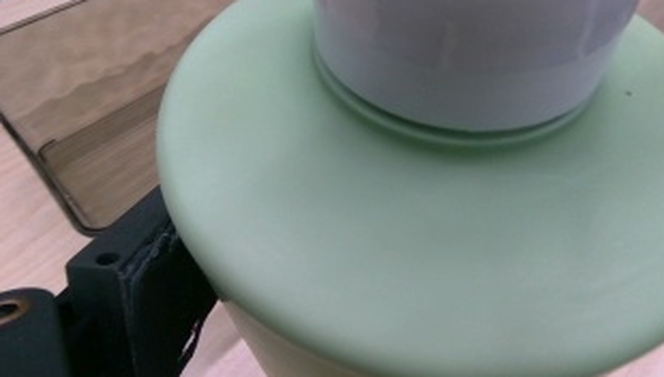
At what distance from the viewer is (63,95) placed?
29.4 centimetres

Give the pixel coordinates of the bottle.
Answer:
(438, 234)

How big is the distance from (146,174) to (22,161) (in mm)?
81

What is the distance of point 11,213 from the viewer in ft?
0.919

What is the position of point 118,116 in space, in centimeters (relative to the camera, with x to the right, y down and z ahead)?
(-13.9, -4.8, 31.8)

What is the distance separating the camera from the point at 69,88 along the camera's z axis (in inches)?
11.59

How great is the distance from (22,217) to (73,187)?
1.16 inches

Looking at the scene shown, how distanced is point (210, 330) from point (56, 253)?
9.9 centimetres

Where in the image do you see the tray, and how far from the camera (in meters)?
(84, 73), 0.295 meters

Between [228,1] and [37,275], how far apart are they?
208mm

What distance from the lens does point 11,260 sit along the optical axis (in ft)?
0.858

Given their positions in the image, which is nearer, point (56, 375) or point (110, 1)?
point (56, 375)

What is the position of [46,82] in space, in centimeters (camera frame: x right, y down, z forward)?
(-16.5, -6.2, 28.3)

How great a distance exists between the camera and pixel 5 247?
0.266 meters

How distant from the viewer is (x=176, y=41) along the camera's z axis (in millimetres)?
323

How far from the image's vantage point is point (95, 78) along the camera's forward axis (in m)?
0.301

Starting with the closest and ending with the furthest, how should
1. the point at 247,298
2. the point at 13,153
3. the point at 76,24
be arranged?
the point at 247,298 < the point at 76,24 < the point at 13,153

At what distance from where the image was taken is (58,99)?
294 millimetres

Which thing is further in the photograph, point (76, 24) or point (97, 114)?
point (97, 114)
